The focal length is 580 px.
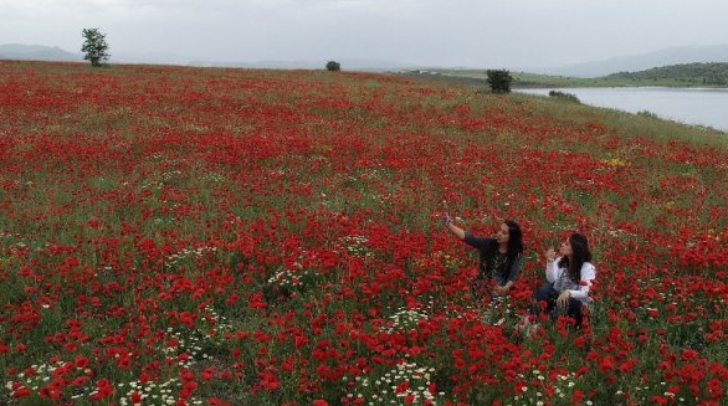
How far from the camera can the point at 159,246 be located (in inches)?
360

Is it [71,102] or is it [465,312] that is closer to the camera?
[465,312]

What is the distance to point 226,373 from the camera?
5288 mm

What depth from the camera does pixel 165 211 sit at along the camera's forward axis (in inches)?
450

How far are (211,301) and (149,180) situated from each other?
735 cm

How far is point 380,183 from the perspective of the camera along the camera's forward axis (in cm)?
1365

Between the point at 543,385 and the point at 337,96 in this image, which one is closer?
the point at 543,385

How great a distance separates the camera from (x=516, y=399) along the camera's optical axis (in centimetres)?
508

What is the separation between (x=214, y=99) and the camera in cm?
2924

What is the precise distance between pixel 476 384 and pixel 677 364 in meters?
2.33

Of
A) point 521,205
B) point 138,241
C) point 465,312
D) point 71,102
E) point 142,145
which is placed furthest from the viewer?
point 71,102

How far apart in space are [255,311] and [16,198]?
302 inches

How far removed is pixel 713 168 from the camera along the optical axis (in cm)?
1650

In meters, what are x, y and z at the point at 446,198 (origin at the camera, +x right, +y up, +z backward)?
(1.79, 0.11, -12.41)

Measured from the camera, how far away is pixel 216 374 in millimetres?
6039

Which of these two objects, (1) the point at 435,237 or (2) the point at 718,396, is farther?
(1) the point at 435,237

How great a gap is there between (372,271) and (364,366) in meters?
2.50

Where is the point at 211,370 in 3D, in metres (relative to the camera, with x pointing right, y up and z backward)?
(-1.40, -1.55, -5.51)

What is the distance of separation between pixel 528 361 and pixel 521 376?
16.4 inches

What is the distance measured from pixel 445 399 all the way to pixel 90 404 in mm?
3233

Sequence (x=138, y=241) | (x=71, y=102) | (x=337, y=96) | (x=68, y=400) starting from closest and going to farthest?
1. (x=68, y=400)
2. (x=138, y=241)
3. (x=71, y=102)
4. (x=337, y=96)

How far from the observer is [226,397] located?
220 inches

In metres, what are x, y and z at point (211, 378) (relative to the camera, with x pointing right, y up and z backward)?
(-1.44, -1.67, -5.66)
